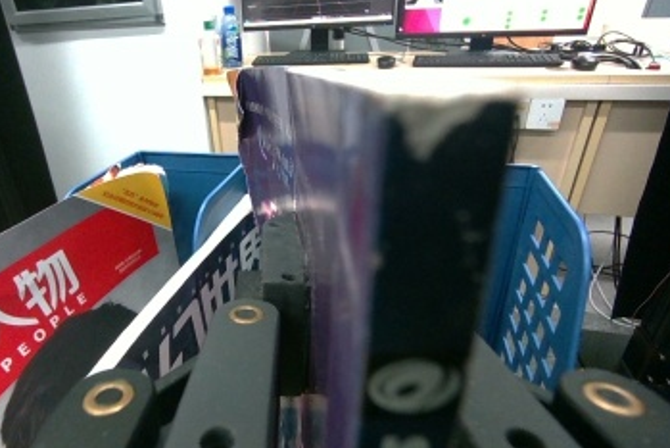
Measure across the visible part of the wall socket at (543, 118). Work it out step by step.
Real span: about 8.7 cm
Endpoints: (543, 99), (543, 129)
Span in pixels = 129 - 99 = 30 px
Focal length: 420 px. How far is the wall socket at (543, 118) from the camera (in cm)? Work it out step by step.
Depth = focal length * real span / span in pixels = 420 * 8.7 / 30 = 121.8 cm
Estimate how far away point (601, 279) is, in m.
1.492
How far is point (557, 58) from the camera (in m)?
1.289
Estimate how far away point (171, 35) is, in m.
1.385
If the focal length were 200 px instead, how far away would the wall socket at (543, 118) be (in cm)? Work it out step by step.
Depth = focal length * real span / span in pixels = 200 * 8.7 / 30 = 58.0 cm
